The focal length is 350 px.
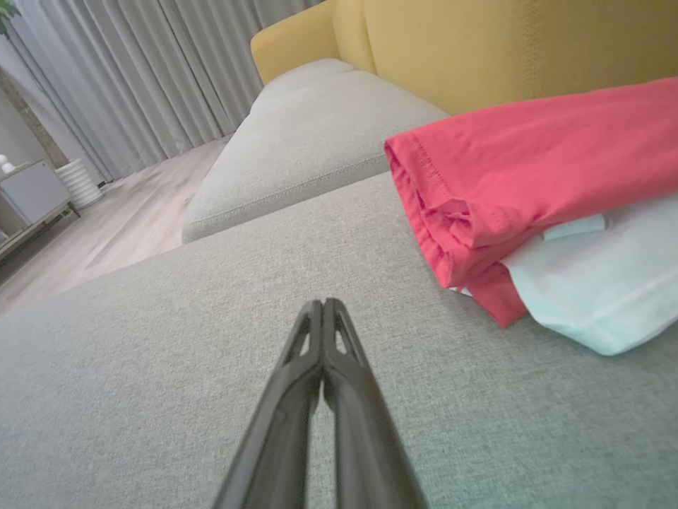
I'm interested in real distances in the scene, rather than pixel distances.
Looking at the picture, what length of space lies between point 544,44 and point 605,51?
0.077 metres

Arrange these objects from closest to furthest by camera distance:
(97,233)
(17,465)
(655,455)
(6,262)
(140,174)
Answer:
(655,455) < (17,465) < (97,233) < (6,262) < (140,174)

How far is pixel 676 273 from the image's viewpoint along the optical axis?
0.483ft

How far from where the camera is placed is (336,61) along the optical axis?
1.984 m

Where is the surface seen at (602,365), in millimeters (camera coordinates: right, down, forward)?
(110, 46, 145)

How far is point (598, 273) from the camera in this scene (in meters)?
0.154

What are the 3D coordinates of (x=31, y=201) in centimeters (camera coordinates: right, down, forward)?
(-207.5, -36.7, 222.3)

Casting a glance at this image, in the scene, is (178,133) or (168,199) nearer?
(168,199)

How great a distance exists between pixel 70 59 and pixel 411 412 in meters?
4.154

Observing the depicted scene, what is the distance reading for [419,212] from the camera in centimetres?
22.9

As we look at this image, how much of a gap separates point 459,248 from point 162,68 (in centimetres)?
378.5

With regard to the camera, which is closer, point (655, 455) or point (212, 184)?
point (655, 455)

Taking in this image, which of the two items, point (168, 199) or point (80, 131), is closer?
point (168, 199)

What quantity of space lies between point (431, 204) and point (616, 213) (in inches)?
3.45

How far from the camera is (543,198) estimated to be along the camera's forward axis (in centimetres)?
16.0

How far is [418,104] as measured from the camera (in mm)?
702

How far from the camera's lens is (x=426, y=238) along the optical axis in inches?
8.55

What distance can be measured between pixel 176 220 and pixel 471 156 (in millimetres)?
1783

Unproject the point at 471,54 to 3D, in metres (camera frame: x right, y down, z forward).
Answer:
(0.215, -0.325, 0.598)

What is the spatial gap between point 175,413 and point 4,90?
3561 mm

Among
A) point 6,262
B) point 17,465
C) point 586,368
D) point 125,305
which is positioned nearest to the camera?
point 586,368

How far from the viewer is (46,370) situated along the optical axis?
0.264 metres

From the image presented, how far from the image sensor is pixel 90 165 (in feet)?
11.289
